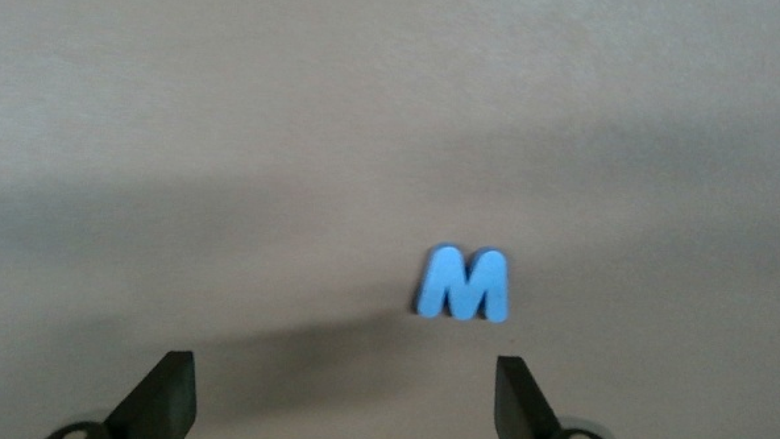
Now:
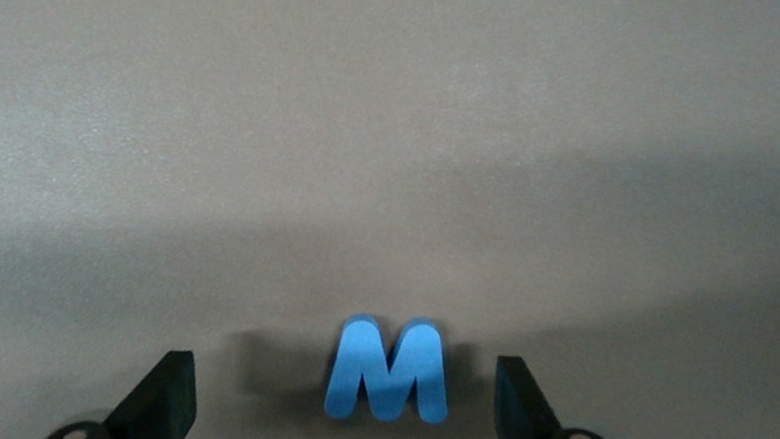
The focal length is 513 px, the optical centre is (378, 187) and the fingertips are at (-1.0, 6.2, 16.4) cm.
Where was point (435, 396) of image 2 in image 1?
[499, 303]
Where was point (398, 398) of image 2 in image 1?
[472, 304]
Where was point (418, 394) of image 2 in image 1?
[487, 302]
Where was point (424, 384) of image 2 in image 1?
[492, 294]
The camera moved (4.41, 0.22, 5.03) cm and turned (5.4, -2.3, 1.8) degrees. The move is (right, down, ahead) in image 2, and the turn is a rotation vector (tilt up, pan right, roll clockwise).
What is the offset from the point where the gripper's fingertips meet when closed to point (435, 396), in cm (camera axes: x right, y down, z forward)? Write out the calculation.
In image 1: (499, 303)
Lens distortion: small
Without the rotation = (499, 303) rotated by (-5.4, 2.3, -1.8) degrees = (529, 352)
Shift in x = 529 - 435 = 94 px
Pixels from centre = 529 - 378 = 151 px
Depth = (focal length * move right - pixels from centre * move ahead) / shift = (513 * 4.41 - 151 * 5.03) / 94 = (2262.33 - 759.53) / 94 = 1502.8 / 94 = 16.0 cm
Right of the camera = (x - centre x) * depth / focal length = (435 - 378) * 16.0 / 513 = 1.8 cm
Down from the camera = (y - centre y) * depth / focal length = (396 - 187) * 16.0 / 513 = 6.5 cm
Offset = (right, down, depth) - fingertips = (1.8, 6.5, 16.0) - (-1.0, 6.2, 16.4) = (2.8, 0.3, -0.4) cm
Between the fingers? maybe
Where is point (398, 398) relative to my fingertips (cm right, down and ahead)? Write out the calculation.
In image 1: (472, 304)
Lens distortion: small
Without the rotation = (472, 304) rotated by (-5.4, 2.3, -1.8) degrees = (501, 354)
Shift in x = 501 - 398 = 103 px
Pixels from centre = 501 - 378 = 123 px
Depth = (focal length * move right - pixels from centre * move ahead) / shift = (513 * 4.41 - 123 * 5.03) / 103 = (2262.33 - 618.69) / 103 = 1643.64 / 103 = 16.0 cm
Right of the camera = (x - centre x) * depth / focal length = (398 - 378) * 16.0 / 513 = 0.6 cm
Down from the camera = (y - centre y) * depth / focal length = (398 - 187) * 16.0 / 513 = 6.6 cm
Offset = (right, down, depth) - fingertips = (0.6, 6.6, 16.0) - (-1.0, 6.2, 16.4) = (1.6, 0.4, -0.4) cm
Between the fingers? yes
